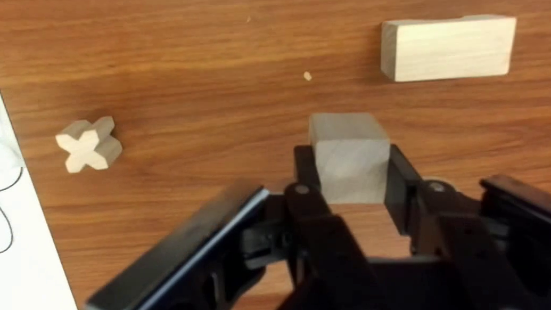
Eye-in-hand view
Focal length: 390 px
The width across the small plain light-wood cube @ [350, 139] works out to 3 cm.
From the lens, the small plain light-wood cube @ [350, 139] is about 15 cm away.
